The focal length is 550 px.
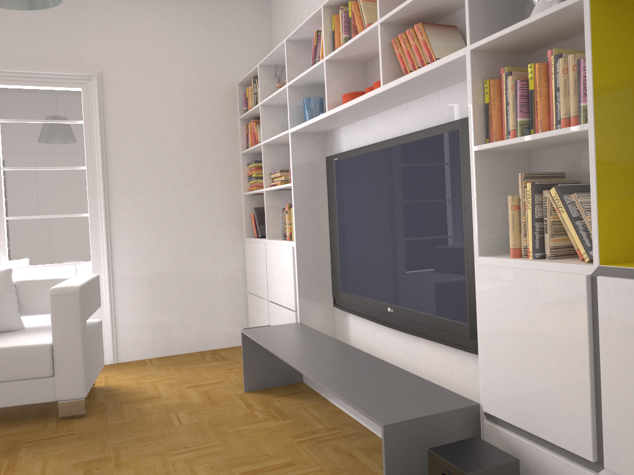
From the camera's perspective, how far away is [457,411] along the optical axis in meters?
2.12

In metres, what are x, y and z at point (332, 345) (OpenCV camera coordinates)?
(0.09, 0.70, 3.23)

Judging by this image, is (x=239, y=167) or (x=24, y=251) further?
(x=239, y=167)

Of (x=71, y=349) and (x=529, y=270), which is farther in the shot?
(x=71, y=349)

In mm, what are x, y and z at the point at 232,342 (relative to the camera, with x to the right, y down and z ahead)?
(-795, 1096, 5166)

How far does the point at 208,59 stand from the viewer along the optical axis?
16.6 feet

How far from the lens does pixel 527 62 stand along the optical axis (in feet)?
7.27

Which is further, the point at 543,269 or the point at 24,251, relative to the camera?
the point at 24,251

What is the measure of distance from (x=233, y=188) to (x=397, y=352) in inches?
99.4

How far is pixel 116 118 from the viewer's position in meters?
4.76

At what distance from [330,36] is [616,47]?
1.98m

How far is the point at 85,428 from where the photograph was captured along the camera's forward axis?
3.28 metres

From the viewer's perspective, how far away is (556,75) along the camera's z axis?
180 centimetres

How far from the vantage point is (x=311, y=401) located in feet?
11.7

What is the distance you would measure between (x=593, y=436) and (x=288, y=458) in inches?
60.9

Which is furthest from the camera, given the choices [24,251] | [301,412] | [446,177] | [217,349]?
[217,349]

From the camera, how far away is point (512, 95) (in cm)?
195

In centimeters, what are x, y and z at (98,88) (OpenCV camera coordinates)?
(-186, -117, 467)

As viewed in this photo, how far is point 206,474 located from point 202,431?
1.78ft

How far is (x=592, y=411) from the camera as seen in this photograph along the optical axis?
5.44 feet

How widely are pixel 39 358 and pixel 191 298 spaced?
5.75ft

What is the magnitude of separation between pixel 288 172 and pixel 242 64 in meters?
1.45

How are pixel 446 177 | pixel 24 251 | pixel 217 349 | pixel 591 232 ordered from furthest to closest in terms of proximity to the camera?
pixel 217 349
pixel 24 251
pixel 446 177
pixel 591 232
